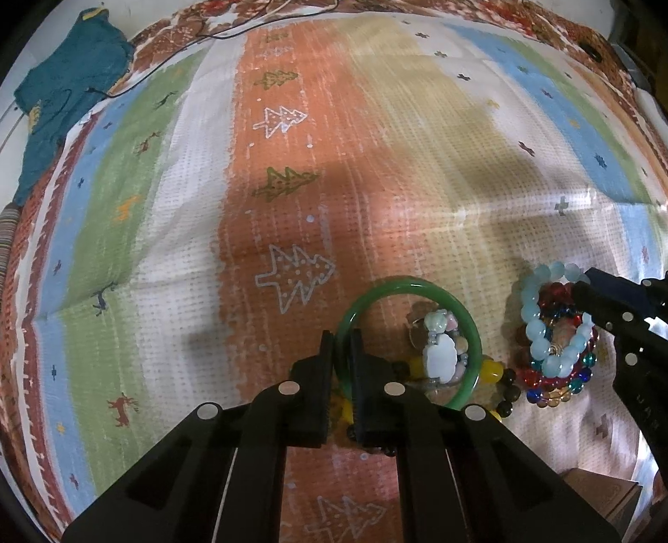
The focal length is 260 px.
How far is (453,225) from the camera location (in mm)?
137

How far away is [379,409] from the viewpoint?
0.227 feet

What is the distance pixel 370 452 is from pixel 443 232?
0.403 feet

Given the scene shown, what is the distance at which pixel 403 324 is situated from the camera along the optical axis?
12.5 cm

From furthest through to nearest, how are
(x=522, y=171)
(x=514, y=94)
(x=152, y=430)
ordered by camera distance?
(x=514, y=94) > (x=522, y=171) > (x=152, y=430)

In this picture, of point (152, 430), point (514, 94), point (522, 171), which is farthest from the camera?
point (514, 94)

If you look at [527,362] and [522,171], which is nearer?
[527,362]

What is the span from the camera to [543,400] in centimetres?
9.8

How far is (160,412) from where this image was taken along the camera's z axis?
0.111m

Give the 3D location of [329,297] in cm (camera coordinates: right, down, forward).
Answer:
(-0.2, 1.3, 13.2)

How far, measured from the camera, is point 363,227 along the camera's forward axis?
0.140 meters

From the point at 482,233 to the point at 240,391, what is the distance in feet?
0.521

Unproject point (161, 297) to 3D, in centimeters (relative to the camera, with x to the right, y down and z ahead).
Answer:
(-10.2, 1.5, 13.0)

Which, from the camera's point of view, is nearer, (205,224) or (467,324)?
(467,324)

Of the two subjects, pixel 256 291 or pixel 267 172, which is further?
pixel 267 172

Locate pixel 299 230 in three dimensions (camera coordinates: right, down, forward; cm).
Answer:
(-1.8, -2.2, 13.8)

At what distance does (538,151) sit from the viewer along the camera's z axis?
15.1 cm

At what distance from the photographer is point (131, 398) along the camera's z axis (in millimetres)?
114

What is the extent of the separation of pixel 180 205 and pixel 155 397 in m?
0.127

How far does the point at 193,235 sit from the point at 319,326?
0.095 m

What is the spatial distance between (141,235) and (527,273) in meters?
0.258

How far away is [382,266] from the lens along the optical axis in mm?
135

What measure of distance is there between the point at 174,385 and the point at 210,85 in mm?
284
